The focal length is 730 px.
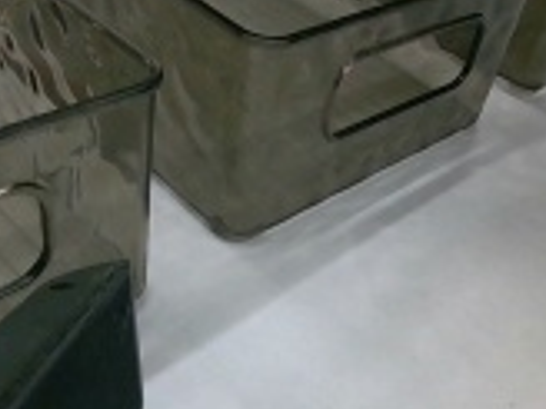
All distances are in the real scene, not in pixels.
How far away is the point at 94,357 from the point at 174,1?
5.85 inches

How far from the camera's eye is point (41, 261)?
0.584 feet

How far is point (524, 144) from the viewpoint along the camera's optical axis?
32.1cm

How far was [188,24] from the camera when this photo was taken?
21.4cm

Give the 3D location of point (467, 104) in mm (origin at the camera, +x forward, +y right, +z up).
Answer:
(305, 84, 43)

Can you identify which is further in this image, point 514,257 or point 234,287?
point 514,257

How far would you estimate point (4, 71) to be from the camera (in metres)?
0.240

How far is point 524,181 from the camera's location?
300 millimetres

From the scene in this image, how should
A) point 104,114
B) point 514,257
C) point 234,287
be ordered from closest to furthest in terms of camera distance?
point 104,114, point 234,287, point 514,257

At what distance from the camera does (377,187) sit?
28.1 centimetres

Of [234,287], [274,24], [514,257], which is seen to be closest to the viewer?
[234,287]

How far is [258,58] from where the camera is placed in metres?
0.200

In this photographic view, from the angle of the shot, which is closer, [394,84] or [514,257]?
[514,257]

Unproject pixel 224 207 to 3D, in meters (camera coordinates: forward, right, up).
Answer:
(0.240, -0.015, -0.001)

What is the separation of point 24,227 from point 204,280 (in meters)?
0.059

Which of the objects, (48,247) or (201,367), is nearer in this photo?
(48,247)

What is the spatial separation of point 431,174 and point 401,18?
0.261ft

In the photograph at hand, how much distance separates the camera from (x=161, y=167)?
0.851 feet

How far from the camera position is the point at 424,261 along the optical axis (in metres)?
0.252

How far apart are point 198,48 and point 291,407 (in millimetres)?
106

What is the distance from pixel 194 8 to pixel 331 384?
11.3 cm

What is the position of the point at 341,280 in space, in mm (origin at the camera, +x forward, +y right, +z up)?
(240, 23, -26)

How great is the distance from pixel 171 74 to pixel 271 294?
0.247 ft
